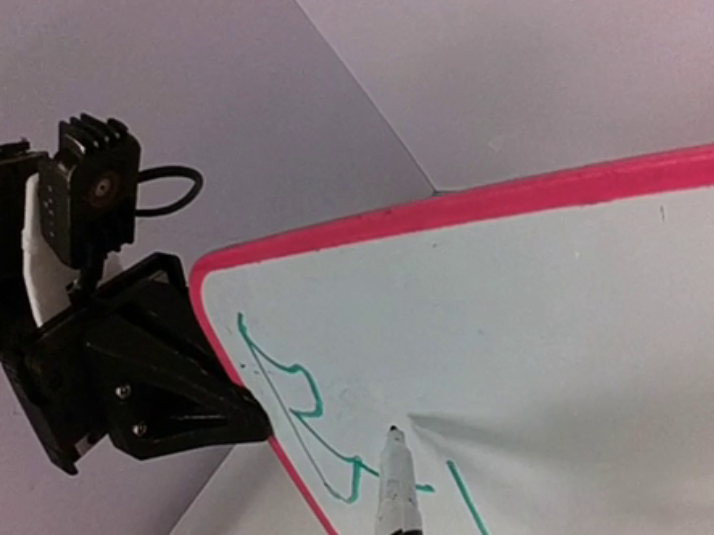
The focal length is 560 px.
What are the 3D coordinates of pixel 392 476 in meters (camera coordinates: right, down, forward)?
(0.008, 0.049, 0.123)

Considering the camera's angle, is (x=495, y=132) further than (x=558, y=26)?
Yes

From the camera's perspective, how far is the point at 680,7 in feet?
1.134

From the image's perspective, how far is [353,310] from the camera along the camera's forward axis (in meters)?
0.140

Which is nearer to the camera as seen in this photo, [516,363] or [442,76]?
[516,363]

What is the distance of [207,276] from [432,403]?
0.086 meters

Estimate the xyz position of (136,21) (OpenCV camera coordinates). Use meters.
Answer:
(-0.254, -0.280, 0.560)

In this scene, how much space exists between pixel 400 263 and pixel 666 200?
6.0 cm

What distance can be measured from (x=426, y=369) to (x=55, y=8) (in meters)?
0.596

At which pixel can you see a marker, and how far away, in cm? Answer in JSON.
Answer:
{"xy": [397, 514], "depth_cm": 10.9}

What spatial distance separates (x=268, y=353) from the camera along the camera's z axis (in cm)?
17.7

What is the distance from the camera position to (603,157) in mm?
520

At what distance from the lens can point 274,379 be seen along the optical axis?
182 mm

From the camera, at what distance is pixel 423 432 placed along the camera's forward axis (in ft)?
0.484

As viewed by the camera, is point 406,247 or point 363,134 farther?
point 363,134

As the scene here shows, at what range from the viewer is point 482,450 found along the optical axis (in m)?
0.136

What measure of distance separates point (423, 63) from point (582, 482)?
0.571 metres

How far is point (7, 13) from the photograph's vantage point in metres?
0.475

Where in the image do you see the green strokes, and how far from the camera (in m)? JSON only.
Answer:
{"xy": [295, 398], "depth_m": 0.180}
